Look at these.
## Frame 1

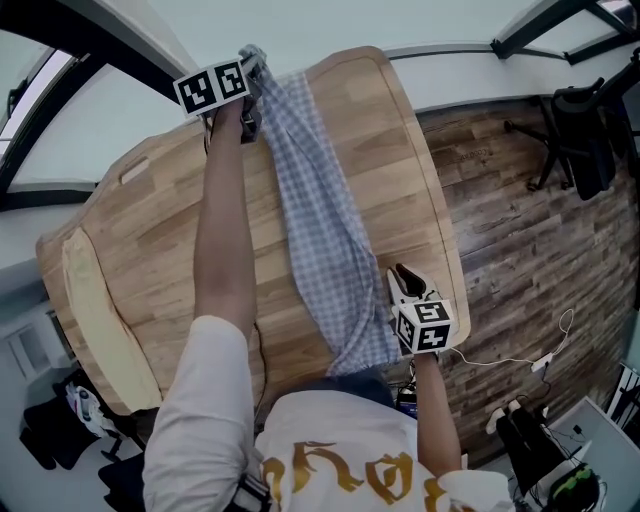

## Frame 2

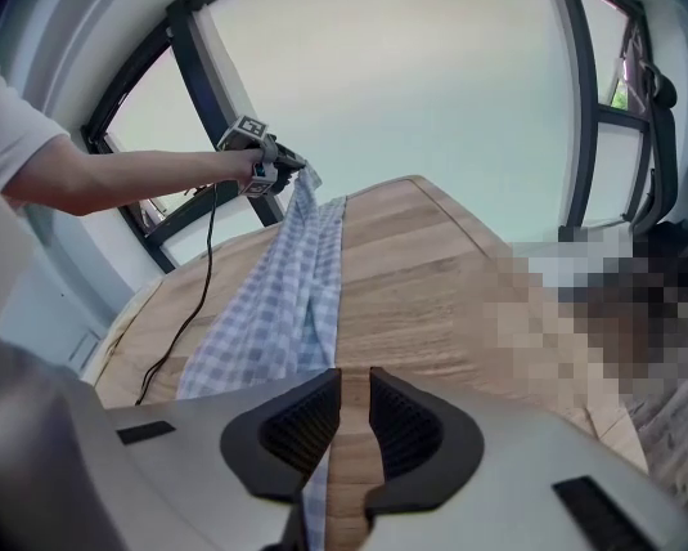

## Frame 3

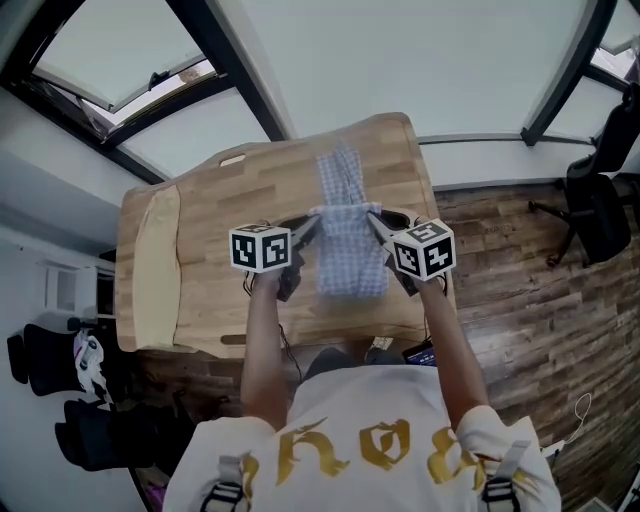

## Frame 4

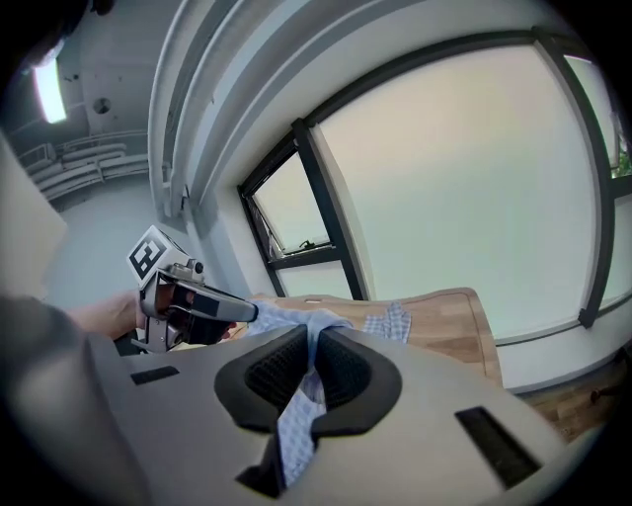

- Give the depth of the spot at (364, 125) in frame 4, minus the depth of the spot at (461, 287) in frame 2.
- 508 millimeters.
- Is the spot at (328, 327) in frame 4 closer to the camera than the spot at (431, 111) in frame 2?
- Yes.
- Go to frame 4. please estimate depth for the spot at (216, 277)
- 1704 millimeters.
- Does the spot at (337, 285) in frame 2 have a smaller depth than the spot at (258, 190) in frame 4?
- Yes.
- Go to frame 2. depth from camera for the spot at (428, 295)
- 174 millimeters.
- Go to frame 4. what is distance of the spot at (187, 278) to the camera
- 173 millimeters.
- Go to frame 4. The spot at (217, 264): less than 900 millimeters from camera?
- No.
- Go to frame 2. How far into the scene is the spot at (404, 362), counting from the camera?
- 136 millimeters.
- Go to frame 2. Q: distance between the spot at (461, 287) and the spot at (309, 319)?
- 152 millimeters.
